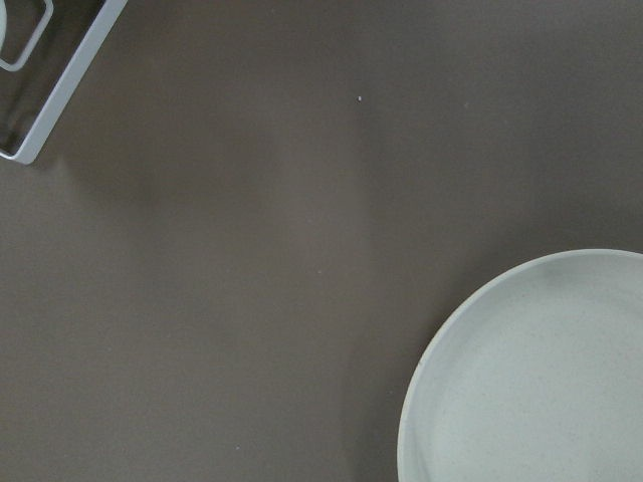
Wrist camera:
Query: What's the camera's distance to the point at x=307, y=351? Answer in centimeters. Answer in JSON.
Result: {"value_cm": 25.9}
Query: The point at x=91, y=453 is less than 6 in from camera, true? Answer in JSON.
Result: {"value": false}
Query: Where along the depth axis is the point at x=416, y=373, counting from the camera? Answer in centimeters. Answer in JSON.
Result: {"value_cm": 23.8}
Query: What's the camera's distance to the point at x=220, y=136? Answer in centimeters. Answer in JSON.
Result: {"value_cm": 26.3}
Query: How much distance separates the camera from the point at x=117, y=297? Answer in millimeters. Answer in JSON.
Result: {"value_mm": 260}
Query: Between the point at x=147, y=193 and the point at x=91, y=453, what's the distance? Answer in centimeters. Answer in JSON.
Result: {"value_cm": 14.7}
